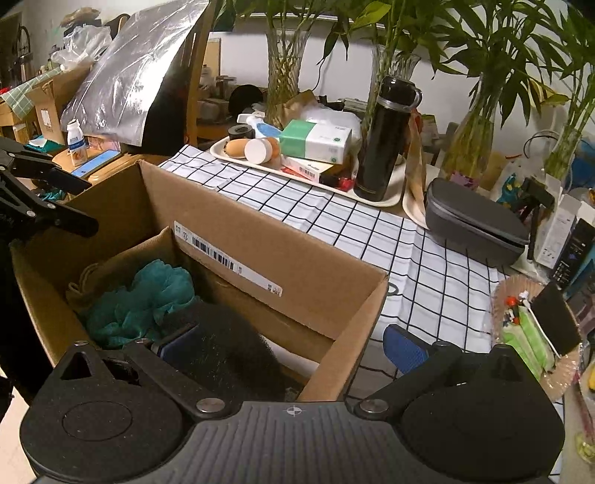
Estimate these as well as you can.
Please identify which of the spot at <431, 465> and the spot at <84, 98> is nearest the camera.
The spot at <431, 465>.
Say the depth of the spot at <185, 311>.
0.206 meters.
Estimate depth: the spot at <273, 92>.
0.616 meters.
